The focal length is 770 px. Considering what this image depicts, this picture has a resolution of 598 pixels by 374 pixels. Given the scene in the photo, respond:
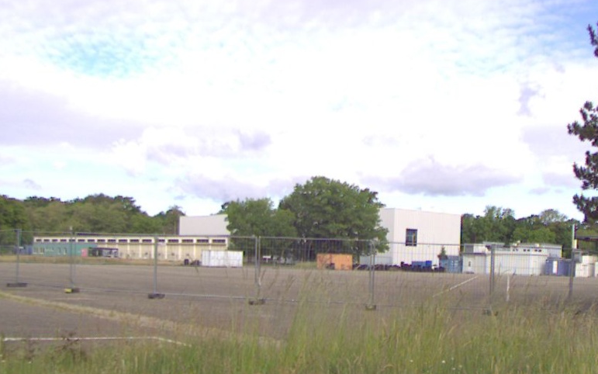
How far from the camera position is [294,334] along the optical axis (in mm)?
5885

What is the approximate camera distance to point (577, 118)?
2783cm

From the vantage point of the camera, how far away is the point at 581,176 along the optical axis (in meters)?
29.3

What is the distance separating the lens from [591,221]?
27373 millimetres

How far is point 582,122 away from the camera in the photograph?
27555 mm

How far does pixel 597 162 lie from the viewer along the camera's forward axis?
26945 millimetres

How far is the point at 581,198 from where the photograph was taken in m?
26.8

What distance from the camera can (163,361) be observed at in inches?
253

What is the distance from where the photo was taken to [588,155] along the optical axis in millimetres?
27061
